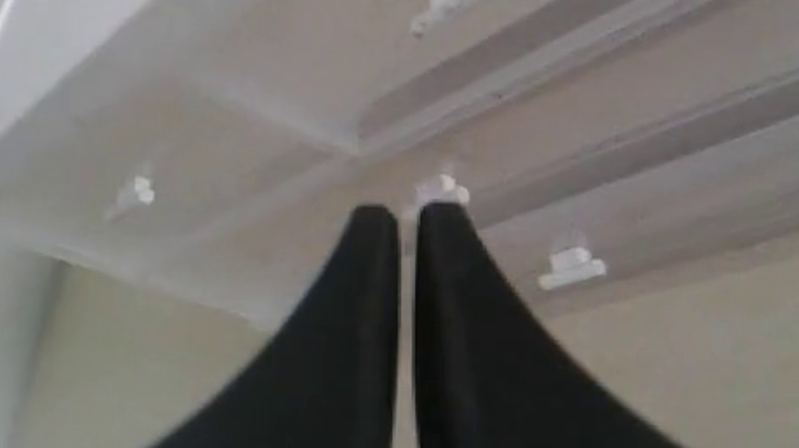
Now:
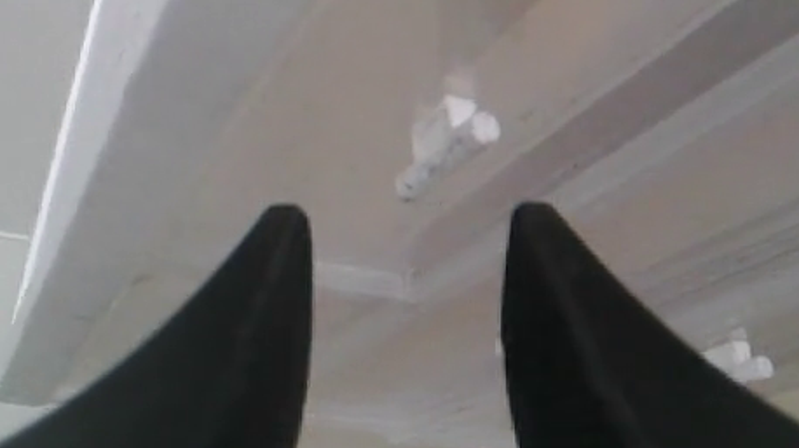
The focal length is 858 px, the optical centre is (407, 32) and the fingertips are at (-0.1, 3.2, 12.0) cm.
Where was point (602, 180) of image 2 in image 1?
[554, 53]
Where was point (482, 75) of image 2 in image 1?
out of view
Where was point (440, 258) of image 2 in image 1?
[386, 123]
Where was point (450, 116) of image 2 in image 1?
out of view
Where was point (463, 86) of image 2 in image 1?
out of view
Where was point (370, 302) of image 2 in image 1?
[327, 150]
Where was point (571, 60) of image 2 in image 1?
out of view
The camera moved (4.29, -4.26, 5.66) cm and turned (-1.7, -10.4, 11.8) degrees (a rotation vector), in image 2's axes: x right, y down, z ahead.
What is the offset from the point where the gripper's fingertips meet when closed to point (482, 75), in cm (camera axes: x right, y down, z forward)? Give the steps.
In image 1: out of view, so can't triangulate
Depth: about 15.4 cm
Right of the camera = (x - centre x) * depth / focal length = (482 - 407) * 15.4 / 858 = 1.3 cm
Down from the camera = (y - centre y) * depth / focal length = (75 - 32) * 15.4 / 858 = 0.8 cm
From the fingertips = (right, down, depth) - fingertips = (1.3, 0.8, 15.4) - (-0.1, 3.2, 12.0) = (1.4, -2.4, 3.4) cm
If I closed now, would that point be between the fingertips? no
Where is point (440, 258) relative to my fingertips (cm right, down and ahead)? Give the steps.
In image 1: (386, 123)
Lens distortion: small
With the camera's turn undone = (386, 123) rotated by (1.7, 10.4, -11.8) degrees = (558, 85)
Parallax in y = 85 - 258 = -173 px
Pixels from centre = 85 - 32 = 53 px
Depth = (focal length * move down - pixels from centre * move ahead) / parallax = (858 * (-4.26) - 53 * 5.66) / (-173) = (-3655.08 - 299.98) / (-173) = -3955.06 / (-173) = 22.9 cm
Right of the camera = (x - centre x) * depth / focal length = (440 - 407) * 22.9 / 858 = 0.9 cm
Down from the camera = (y - centre y) * depth / focal length = (258 - 32) * 22.9 / 858 = 6.0 cm
From the fingertips = (right, down, depth) - fingertips = (0.9, 6.0, 22.9) - (-0.1, 3.2, 12.0) = (1.0, 2.8, 10.9) cm
If I closed now, would that point be between the fingertips? no
